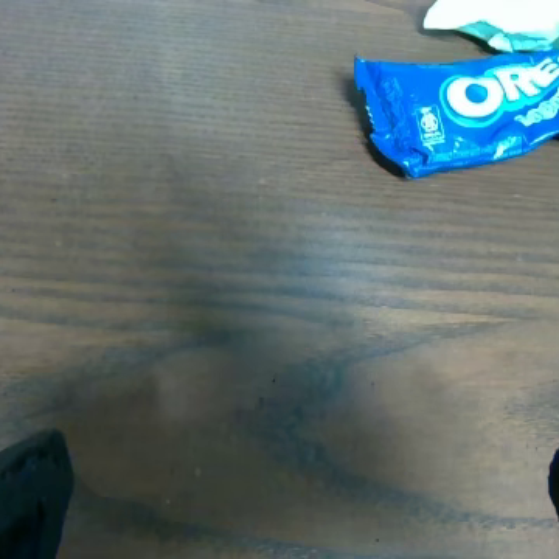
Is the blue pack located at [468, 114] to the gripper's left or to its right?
right
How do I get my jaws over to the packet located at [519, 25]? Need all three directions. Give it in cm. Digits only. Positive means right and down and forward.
+10.7, -7.7, +21.4
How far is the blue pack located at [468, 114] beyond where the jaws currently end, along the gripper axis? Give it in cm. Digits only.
15.5
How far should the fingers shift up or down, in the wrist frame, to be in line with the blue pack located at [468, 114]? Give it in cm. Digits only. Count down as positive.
-4.1
